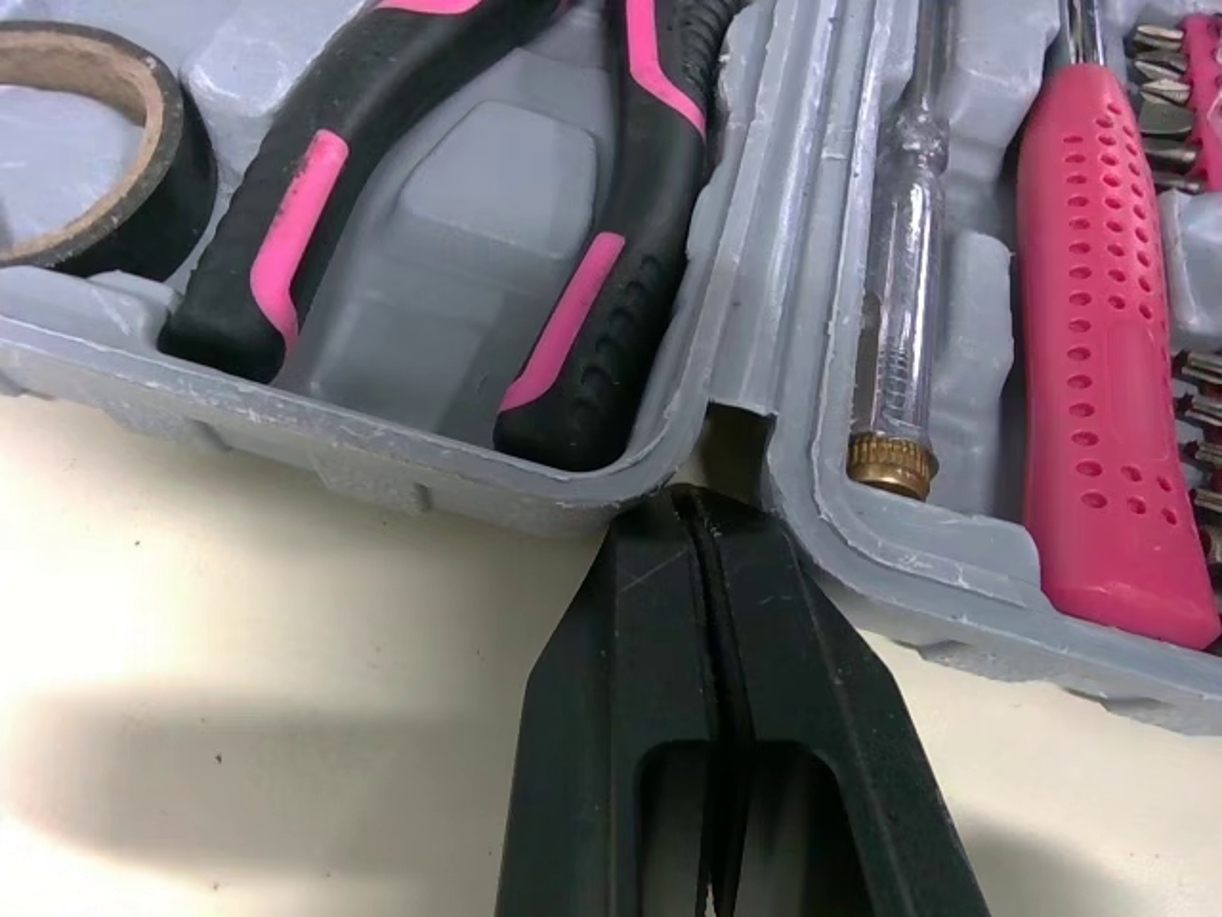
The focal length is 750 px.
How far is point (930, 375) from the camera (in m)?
0.103
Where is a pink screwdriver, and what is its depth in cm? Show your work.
Position in the image: (1116, 365)
Edge pixels: (1022, 341), (1169, 319)
Apparent size = sqrt((1169 - 1022)**2 + (341 - 319)**2) = 149 px
Physical size ~ 2.1 cm
Distance from the camera = focal length * physical size / apparent size = 750 * 2.1 / 149 = 10.6 cm
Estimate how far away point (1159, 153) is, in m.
0.131
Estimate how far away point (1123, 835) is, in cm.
9.5
